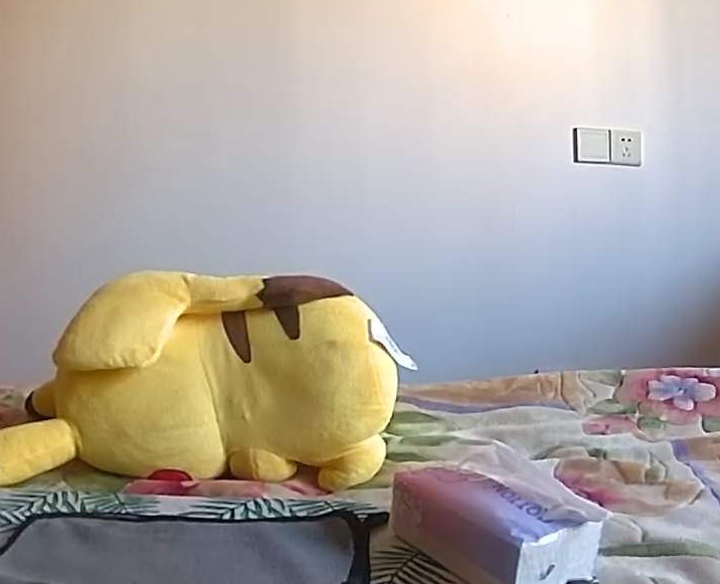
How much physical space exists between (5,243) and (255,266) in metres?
0.702

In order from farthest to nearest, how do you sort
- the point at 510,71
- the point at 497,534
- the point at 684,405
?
the point at 510,71 > the point at 684,405 > the point at 497,534

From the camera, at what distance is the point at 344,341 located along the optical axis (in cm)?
78.3

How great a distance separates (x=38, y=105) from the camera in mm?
1804

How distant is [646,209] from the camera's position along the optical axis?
1.747m

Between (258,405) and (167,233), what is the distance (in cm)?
115.6

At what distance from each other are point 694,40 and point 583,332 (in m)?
0.812

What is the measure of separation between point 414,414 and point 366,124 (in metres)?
0.975

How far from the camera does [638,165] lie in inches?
68.43

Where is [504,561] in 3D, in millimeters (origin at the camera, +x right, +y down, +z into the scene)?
(102, 183, 484)

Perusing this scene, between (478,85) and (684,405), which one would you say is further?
(478,85)

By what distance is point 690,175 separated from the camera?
1727 mm

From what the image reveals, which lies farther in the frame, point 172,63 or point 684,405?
point 172,63

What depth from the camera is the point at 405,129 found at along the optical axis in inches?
69.58

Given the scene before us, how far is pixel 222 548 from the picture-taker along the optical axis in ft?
1.825

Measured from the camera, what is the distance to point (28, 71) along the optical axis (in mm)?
1794

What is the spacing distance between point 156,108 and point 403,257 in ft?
2.365

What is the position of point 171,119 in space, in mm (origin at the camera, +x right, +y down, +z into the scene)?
(-461, -443, 1795)

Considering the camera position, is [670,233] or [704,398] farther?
[670,233]

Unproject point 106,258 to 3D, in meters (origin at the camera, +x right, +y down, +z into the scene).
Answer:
(-0.650, -0.098, 1.851)

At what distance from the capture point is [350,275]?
5.975 ft

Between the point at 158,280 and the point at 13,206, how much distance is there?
1.267 m

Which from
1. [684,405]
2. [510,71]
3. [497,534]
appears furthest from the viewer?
[510,71]
